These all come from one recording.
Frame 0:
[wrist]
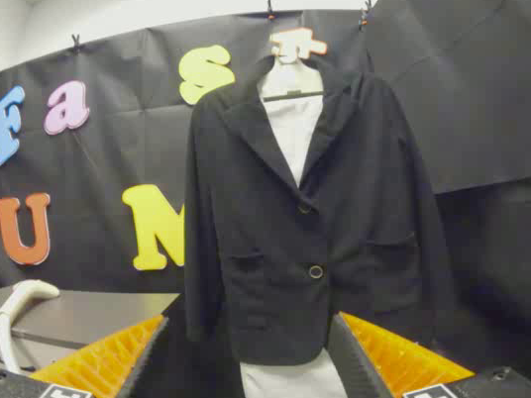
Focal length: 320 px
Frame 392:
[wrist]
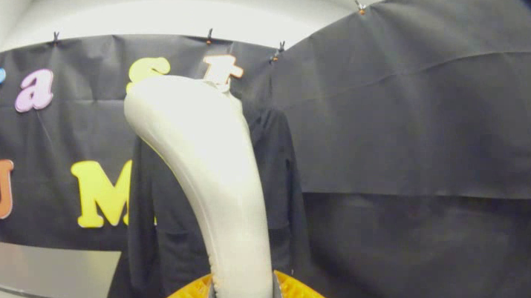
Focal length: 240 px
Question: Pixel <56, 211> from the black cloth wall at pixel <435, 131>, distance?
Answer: about 36.8 in

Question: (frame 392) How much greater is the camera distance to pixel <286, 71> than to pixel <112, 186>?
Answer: about 4.0 in

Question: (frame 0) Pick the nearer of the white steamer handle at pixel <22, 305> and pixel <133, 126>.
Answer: the white steamer handle at pixel <22, 305>

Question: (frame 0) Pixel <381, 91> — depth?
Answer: about 22.6 in

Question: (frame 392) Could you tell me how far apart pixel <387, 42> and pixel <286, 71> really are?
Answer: about 13.3 in

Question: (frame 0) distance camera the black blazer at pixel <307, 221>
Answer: about 20.9 in

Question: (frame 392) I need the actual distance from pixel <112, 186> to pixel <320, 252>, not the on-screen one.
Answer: about 23.4 in

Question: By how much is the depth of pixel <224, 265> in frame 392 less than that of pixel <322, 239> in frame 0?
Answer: 16.4 in

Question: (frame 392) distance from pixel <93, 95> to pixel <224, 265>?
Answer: about 28.8 in

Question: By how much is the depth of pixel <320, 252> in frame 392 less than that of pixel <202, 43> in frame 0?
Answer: 18.3 in

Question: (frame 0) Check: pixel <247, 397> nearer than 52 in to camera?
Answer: yes

